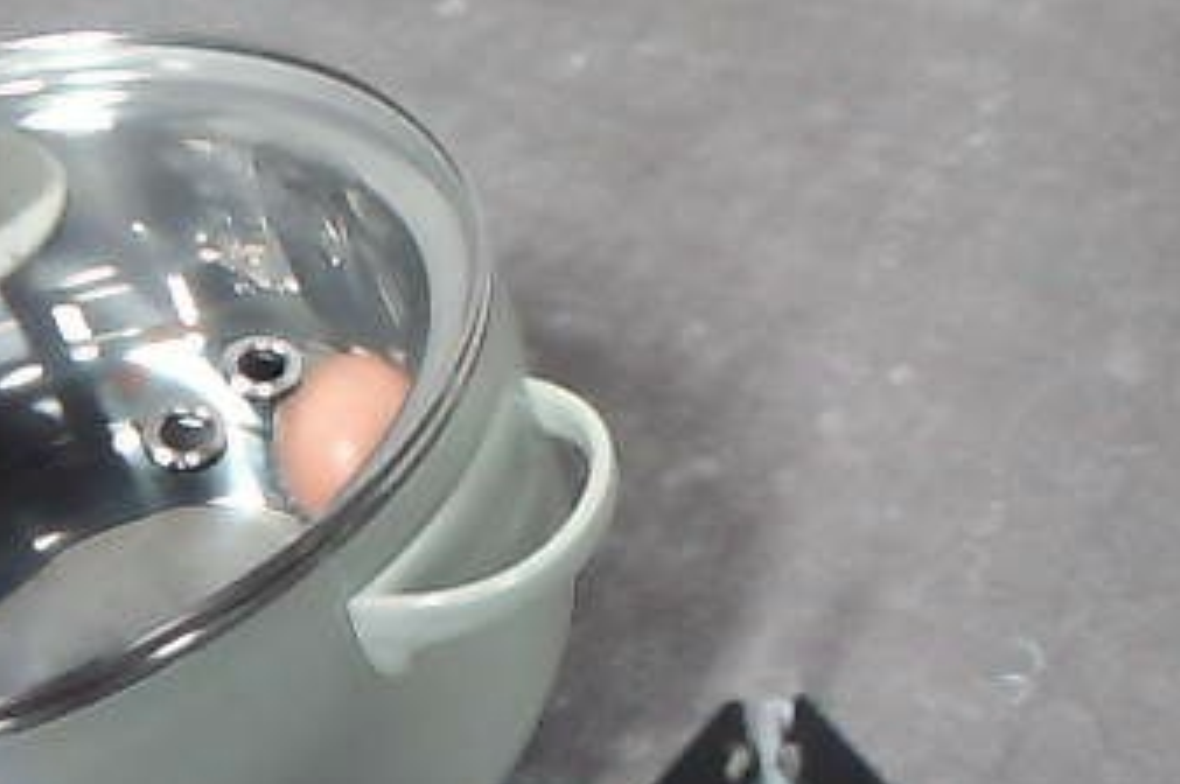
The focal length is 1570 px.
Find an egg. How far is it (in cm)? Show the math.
Pixel: (330, 425)
Opposite edges: (283, 485), (384, 359)
Size in pixels = sqrt((384 - 283)^2 + (485 - 359)^2) = 161 px
True size ≈ 4.4 cm
Depth = focal length * true size / size in pixels = 1570 * 4.4 / 161 = 42.9 cm
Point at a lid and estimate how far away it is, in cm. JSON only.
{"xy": [43, 337], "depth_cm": 42.2}
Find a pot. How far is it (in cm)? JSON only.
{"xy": [113, 512], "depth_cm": 45.1}
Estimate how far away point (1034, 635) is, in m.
0.448
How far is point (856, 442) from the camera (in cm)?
50.6
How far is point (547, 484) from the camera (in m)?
0.368
